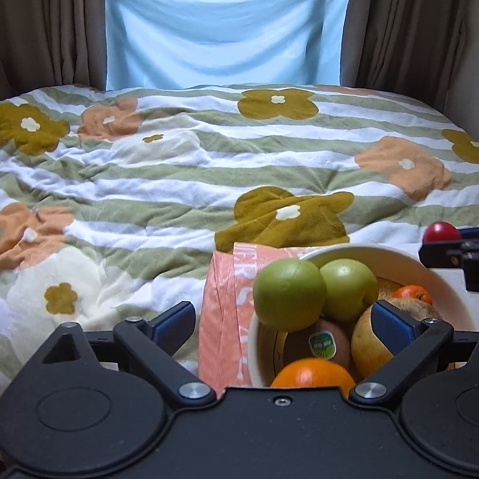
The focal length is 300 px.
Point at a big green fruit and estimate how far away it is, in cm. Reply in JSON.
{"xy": [289, 290], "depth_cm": 19.0}
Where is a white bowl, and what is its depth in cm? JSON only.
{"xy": [392, 265], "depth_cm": 27.0}
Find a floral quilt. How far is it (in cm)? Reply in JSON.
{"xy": [103, 201], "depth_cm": 61.7}
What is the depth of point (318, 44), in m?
1.229
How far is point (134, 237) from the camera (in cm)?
55.3
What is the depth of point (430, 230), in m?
0.203
